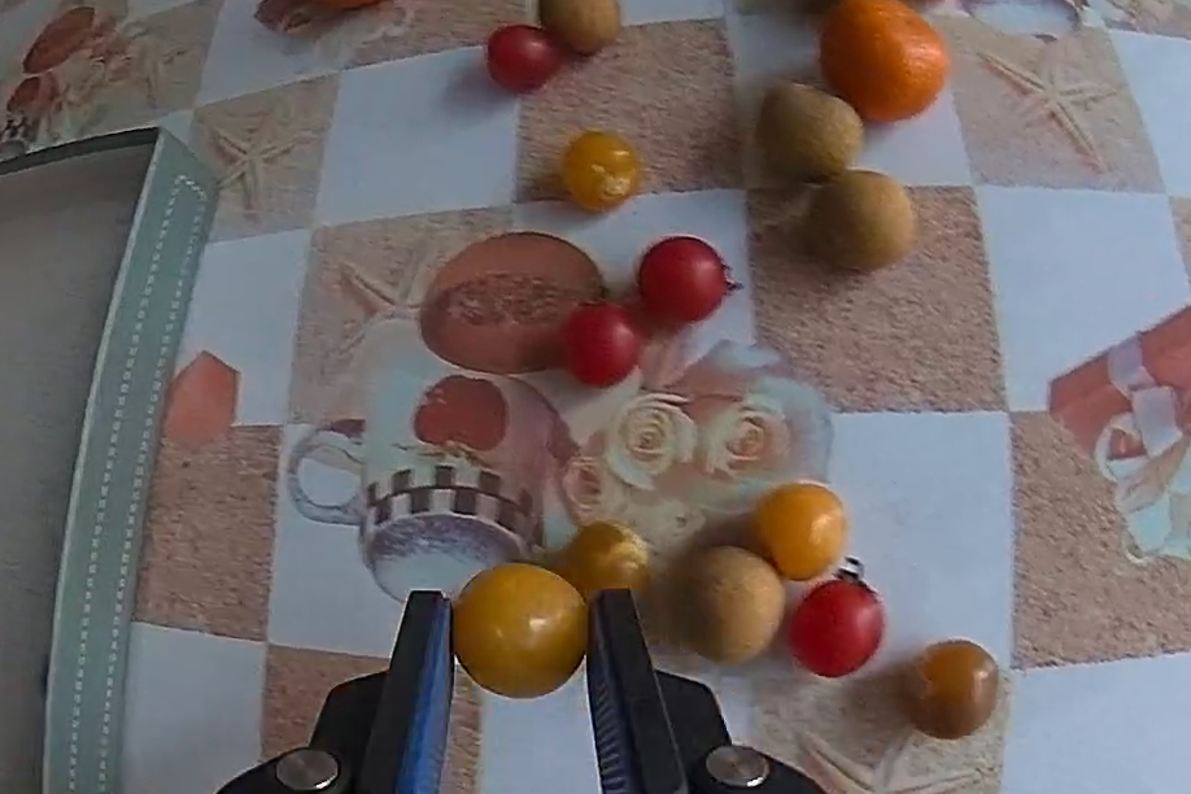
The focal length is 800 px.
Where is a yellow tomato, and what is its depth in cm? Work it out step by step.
Location: (517, 623)
Edges: (519, 563), (519, 697)
Apparent size = 697 - 563 = 134 px
True size: about 2.1 cm
Distance = focal length * true size / apparent size = 800 * 2.1 / 134 = 12.5 cm
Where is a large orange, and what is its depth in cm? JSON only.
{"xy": [884, 55], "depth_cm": 17.3}
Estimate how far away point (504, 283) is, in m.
0.218
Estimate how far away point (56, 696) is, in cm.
19.0
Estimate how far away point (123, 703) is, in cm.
22.1
